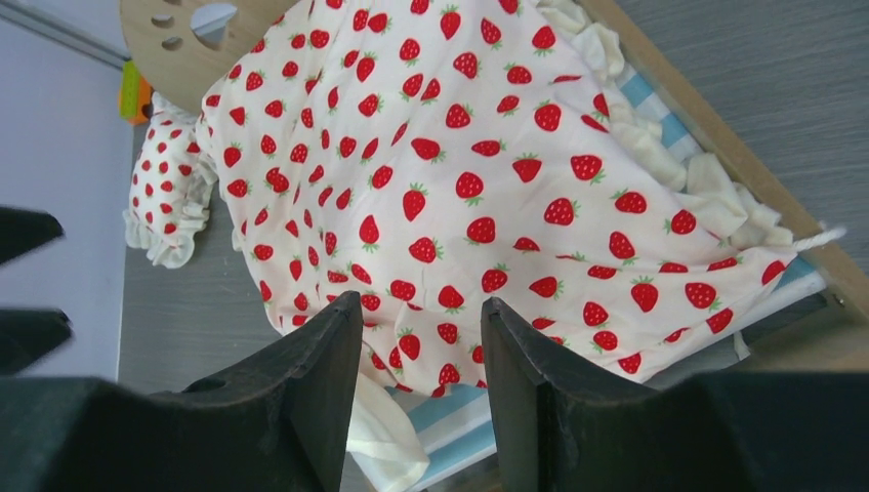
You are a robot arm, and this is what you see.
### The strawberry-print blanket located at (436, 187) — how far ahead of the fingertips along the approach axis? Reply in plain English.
Only counting the approach direction, the strawberry-print blanket located at (436, 187) is forward of the fingertip plane by 4.3 in.

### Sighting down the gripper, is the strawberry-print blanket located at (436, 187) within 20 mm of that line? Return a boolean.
False

